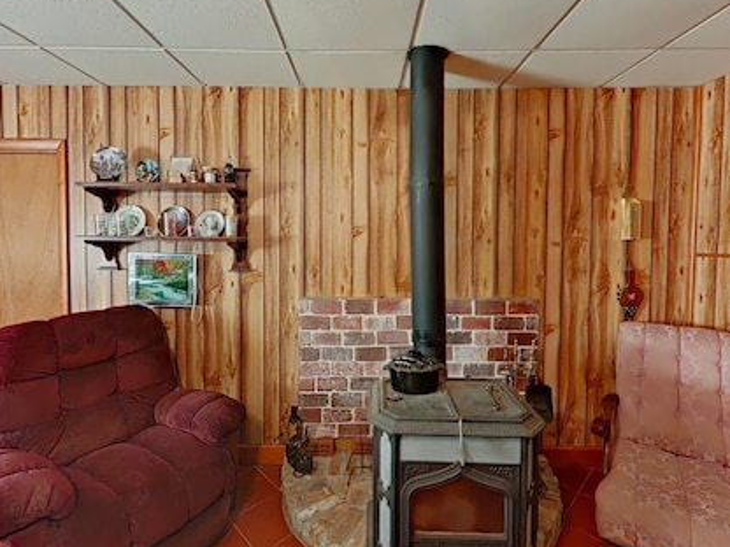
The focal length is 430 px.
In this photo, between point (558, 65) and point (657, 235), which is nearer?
point (558, 65)

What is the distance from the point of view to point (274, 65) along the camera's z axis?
7.34ft

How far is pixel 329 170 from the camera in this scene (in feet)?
8.66

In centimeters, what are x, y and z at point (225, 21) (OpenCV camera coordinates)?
(-59, -108, 176)

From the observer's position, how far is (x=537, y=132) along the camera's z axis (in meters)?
2.61

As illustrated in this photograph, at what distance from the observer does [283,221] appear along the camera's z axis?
2660 mm

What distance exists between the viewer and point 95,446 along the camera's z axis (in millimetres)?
2121

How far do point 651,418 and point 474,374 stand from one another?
3.11 feet

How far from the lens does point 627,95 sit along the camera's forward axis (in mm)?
2582

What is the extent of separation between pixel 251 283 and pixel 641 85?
266cm

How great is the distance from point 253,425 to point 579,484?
202 cm

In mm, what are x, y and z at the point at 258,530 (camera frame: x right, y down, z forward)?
(-535, 1284, 2209)

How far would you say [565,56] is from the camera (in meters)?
2.11

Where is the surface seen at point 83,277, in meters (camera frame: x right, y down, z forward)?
(-1.78, 0.02, 2.69)

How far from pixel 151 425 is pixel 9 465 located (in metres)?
0.75

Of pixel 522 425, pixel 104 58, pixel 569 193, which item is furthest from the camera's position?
pixel 569 193

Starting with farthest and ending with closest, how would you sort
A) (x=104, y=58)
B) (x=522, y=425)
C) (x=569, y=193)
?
(x=569, y=193), (x=104, y=58), (x=522, y=425)

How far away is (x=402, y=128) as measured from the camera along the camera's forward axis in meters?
2.61

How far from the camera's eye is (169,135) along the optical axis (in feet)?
8.60

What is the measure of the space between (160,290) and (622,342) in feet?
9.20

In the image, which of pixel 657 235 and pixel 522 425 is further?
pixel 657 235

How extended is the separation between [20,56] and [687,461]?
3966mm

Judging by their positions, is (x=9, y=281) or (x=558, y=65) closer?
(x=558, y=65)
